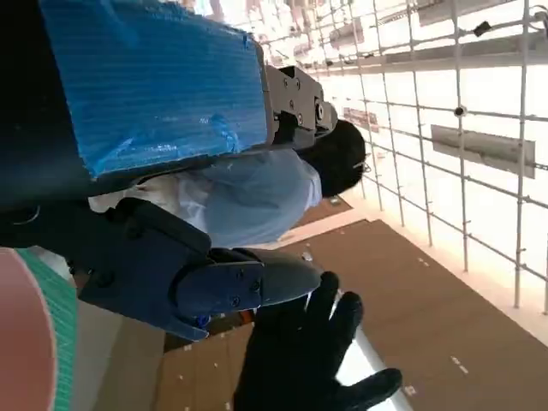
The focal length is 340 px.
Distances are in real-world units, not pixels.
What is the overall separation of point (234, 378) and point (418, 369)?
4.094 ft

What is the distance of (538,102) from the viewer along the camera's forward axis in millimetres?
2296

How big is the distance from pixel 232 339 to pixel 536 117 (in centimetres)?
276.6

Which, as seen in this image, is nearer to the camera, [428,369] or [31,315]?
[31,315]

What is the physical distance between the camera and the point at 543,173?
8.117 feet

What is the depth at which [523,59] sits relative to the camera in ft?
7.291

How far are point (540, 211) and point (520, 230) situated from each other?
24.1cm

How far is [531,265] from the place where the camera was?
9.084 feet

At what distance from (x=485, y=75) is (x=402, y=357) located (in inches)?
87.14

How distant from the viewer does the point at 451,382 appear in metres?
2.054

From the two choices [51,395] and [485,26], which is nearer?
[51,395]

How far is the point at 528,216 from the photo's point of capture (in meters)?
2.698

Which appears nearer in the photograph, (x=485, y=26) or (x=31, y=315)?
(x=31, y=315)

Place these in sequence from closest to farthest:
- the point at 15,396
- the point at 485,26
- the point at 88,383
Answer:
the point at 15,396 → the point at 88,383 → the point at 485,26

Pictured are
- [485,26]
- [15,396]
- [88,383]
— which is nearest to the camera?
[15,396]

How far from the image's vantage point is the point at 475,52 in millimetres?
2544

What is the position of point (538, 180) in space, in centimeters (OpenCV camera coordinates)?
(201.5, -20.8, 252.5)

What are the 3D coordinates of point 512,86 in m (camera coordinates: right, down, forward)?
(1.739, -0.877, 2.412)

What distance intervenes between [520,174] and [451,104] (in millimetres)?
851

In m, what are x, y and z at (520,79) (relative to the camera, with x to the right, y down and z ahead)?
(1.745, -0.907, 2.346)

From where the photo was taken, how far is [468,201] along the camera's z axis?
324.2 cm

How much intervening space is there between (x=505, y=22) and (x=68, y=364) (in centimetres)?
297.0

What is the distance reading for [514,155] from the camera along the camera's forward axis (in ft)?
8.565
